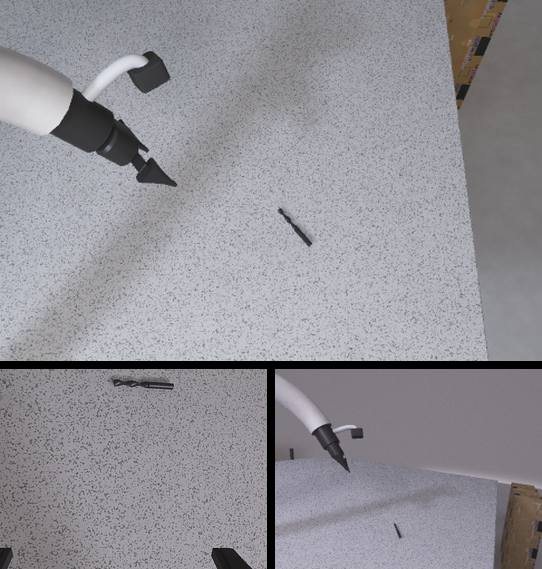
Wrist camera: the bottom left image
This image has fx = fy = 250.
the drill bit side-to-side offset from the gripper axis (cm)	right 4
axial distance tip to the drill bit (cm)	21
